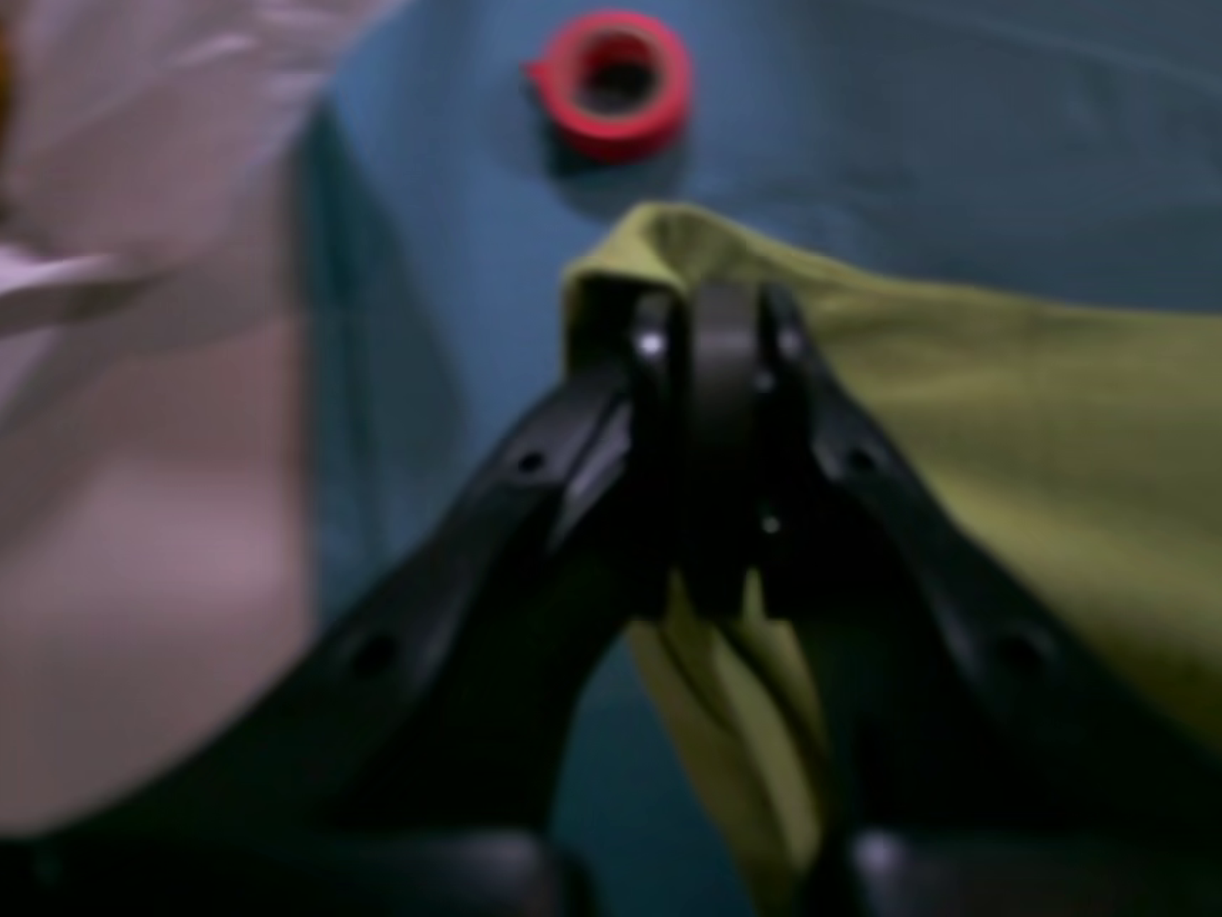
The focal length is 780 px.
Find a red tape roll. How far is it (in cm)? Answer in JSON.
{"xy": [608, 74], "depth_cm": 26.0}
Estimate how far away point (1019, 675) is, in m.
0.061
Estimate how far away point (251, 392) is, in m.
0.237
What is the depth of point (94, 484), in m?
0.230
